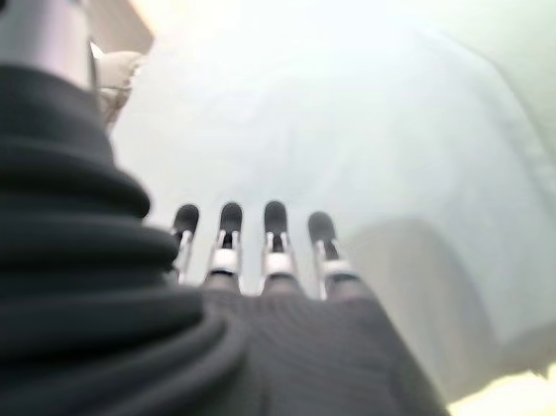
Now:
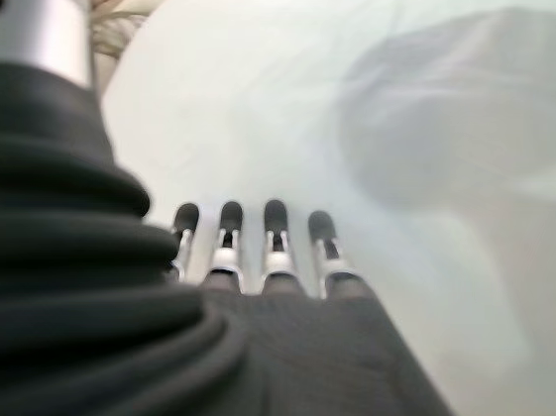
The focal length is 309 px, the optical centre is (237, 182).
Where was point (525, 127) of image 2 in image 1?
[359, 251]
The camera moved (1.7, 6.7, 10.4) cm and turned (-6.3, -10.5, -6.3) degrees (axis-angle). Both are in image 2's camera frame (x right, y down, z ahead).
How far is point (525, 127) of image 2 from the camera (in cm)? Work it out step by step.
Same point in image 1: (359, 251)
Lens distortion: too large to triangulate
Depth by eye ≈ 14.0 cm
